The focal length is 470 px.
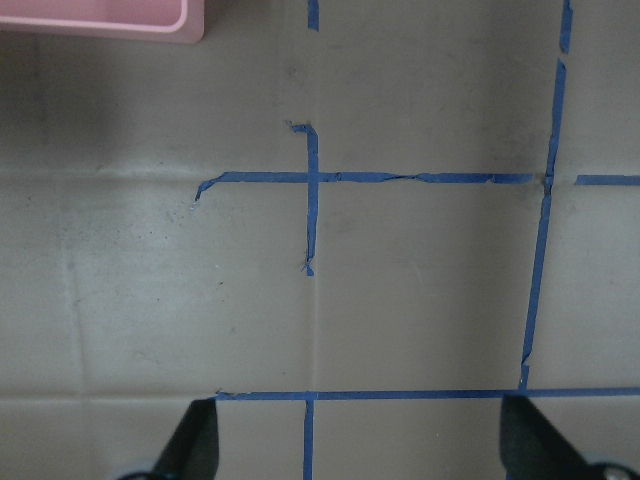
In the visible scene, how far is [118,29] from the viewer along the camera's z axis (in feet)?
1.078

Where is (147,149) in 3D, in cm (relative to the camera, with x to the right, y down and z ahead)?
(-16.8, -8.7, 44.7)

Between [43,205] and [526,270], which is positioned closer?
[43,205]

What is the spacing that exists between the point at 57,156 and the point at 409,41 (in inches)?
13.84

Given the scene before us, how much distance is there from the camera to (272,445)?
1.731ft

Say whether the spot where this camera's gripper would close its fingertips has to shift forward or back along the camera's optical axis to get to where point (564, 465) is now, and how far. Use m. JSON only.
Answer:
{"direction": "back", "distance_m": 0.051}

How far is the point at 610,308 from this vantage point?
50.2cm

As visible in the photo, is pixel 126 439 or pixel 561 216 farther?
pixel 126 439

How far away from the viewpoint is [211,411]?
0.458ft

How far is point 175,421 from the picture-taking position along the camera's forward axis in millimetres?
516

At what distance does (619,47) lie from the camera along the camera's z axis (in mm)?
440

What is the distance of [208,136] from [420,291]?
26.6 cm

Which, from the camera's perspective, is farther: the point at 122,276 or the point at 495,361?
the point at 495,361

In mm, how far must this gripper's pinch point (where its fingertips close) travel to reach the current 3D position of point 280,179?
325

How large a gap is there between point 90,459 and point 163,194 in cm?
31.9

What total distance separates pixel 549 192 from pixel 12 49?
531 mm

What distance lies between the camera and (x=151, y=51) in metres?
0.427

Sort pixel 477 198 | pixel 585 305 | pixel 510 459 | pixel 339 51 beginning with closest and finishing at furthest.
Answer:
pixel 510 459 → pixel 339 51 → pixel 477 198 → pixel 585 305

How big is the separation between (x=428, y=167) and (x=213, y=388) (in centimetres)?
32.8

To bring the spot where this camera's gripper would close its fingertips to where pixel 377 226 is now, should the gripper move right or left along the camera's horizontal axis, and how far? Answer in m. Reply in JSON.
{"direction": "right", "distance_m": 0.045}

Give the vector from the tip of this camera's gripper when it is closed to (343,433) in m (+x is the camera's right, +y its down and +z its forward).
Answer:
(0.012, 0.162, 0.367)

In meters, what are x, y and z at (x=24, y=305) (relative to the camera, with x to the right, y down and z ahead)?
(-0.308, 0.068, 0.479)

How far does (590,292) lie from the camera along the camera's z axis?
0.497 meters

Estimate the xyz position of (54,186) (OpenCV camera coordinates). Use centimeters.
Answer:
(-26.1, -5.2, 45.2)

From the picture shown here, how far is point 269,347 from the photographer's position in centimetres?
50.0

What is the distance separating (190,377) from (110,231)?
17.7cm

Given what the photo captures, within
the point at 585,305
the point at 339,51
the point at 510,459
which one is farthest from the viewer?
the point at 585,305
